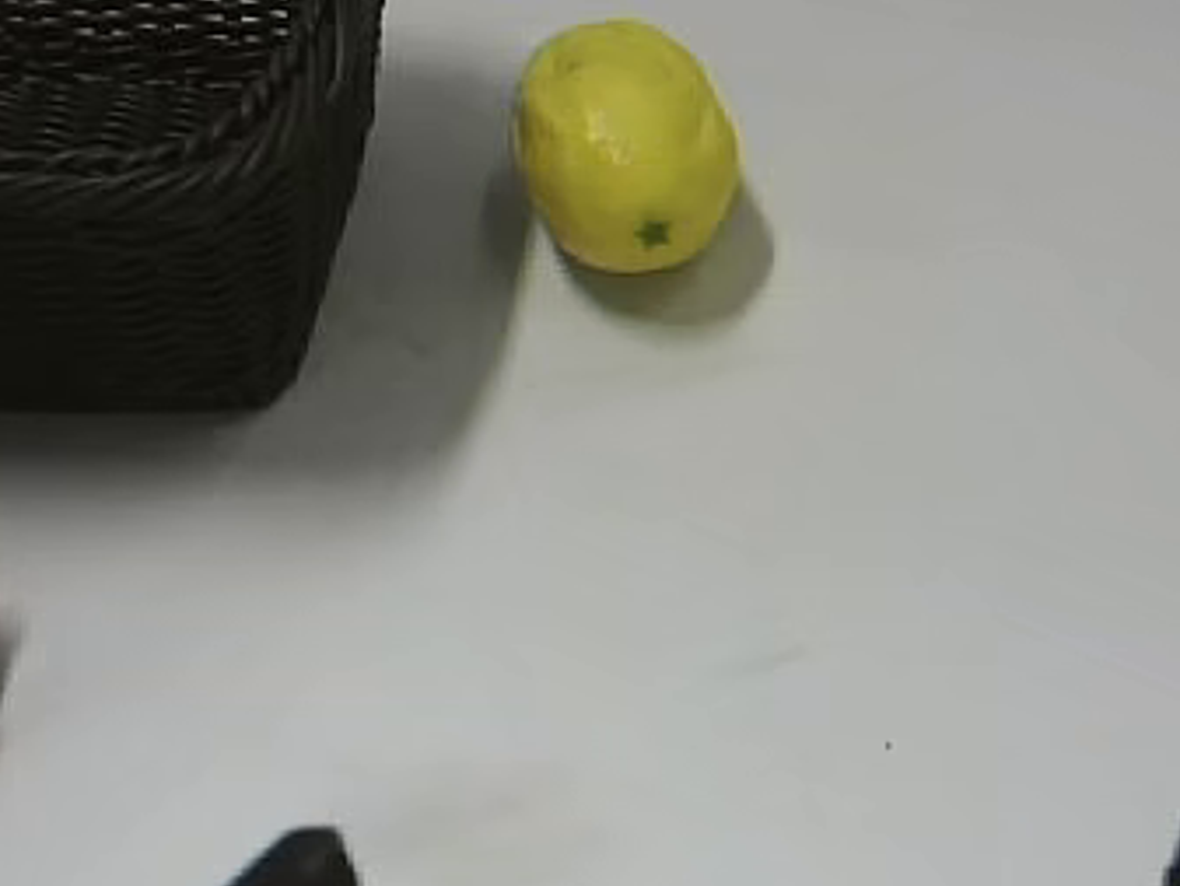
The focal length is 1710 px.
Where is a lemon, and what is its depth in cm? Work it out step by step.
Position in the image: (628, 145)
Opposite edges: (586, 26), (667, 272)
Size in pixels = √((667 − 586)² + (272 − 26)²) = 259 px
Physical size ≈ 7.4 cm
Depth = focal length × physical size / size in pixels = 1710 × 7.4 / 259 = 48.9 cm
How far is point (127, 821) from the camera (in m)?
0.420
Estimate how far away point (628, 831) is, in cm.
40.5
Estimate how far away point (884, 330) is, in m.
0.496
